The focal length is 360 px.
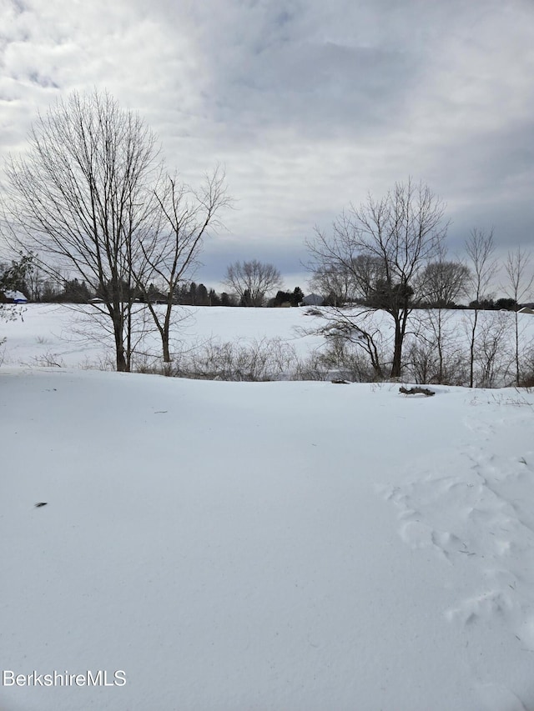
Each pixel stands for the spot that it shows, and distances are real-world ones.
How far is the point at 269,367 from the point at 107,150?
812cm

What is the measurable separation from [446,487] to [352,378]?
32.6 ft

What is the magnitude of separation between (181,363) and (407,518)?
1179 cm

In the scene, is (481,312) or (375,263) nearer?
(375,263)

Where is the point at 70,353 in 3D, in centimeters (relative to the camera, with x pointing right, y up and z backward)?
(-894, 8, -1653)

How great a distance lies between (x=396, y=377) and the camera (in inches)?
467

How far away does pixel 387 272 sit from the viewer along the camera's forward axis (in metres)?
12.0

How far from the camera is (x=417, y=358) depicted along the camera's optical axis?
1299 centimetres

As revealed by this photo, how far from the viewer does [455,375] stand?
1251cm

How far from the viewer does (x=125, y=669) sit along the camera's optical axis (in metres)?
1.42

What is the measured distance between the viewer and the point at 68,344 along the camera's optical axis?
748 inches

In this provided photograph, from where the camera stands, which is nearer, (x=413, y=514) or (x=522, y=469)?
(x=413, y=514)

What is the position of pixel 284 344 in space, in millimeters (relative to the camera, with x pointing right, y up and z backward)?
(797, 506, -16938)

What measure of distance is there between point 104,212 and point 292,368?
7721mm

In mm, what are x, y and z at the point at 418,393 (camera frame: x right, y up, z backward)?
(2424, -614, -5816)

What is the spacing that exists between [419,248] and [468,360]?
4.45 m

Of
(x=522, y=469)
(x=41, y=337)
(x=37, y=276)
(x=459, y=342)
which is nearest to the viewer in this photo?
(x=522, y=469)

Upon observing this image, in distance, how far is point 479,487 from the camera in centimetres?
275

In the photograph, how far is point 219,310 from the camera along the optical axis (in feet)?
115

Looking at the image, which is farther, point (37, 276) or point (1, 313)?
point (37, 276)

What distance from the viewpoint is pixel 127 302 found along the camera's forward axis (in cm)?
1112

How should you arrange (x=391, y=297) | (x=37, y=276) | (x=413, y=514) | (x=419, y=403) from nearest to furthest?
(x=413, y=514) < (x=419, y=403) < (x=37, y=276) < (x=391, y=297)

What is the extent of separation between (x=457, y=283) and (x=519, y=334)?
8.70 m
